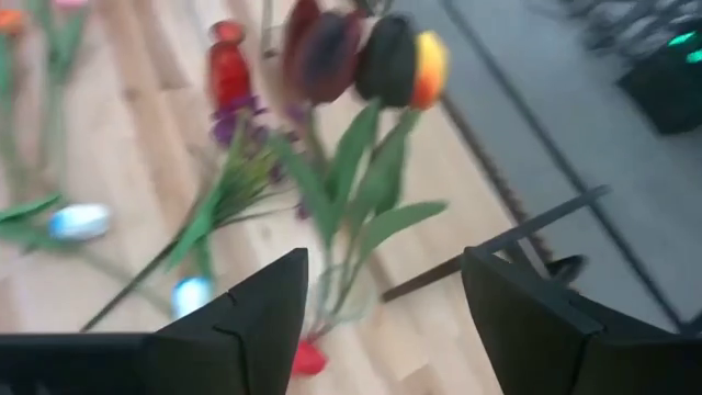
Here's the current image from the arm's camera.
Query: Tell me whether the dark tulip @ (x=374, y=75) is above or below the gripper axis in the wrist view, and how far. Answer in metres. Format: JSON Use signs: + is up.
Result: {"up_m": 0.052}
Query: Measured only along the gripper's pointing direction, how far away from the fingertips is the dark tulip @ (x=374, y=75), in metres? Format: JSON
Result: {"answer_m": 0.071}
